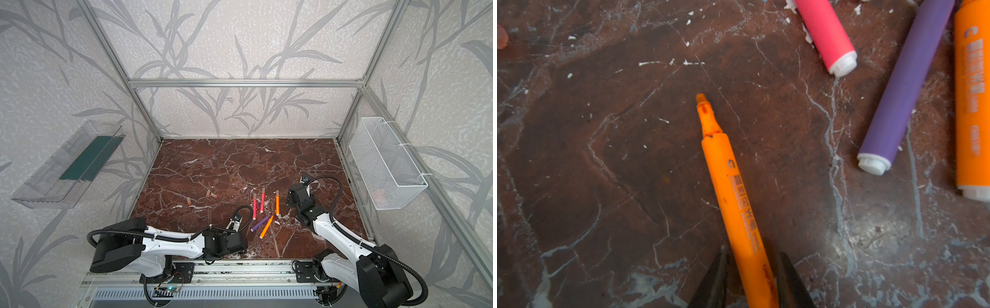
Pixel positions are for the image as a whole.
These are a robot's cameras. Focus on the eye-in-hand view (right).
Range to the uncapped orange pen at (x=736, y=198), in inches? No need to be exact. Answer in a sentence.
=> The uncapped orange pen at (x=736, y=198) lies at roughly 4 in from the camera.
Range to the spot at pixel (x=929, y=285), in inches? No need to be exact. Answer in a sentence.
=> The spot at pixel (x=929, y=285) lies at roughly 4 in from the camera.
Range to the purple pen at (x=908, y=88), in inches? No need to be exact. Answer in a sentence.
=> The purple pen at (x=908, y=88) lies at roughly 4 in from the camera.
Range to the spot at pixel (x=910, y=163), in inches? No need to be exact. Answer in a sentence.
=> The spot at pixel (x=910, y=163) lies at roughly 4 in from the camera.
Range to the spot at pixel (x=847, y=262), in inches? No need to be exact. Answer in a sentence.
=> The spot at pixel (x=847, y=262) lies at roughly 4 in from the camera.
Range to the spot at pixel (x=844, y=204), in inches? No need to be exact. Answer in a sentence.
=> The spot at pixel (x=844, y=204) lies at roughly 4 in from the camera.
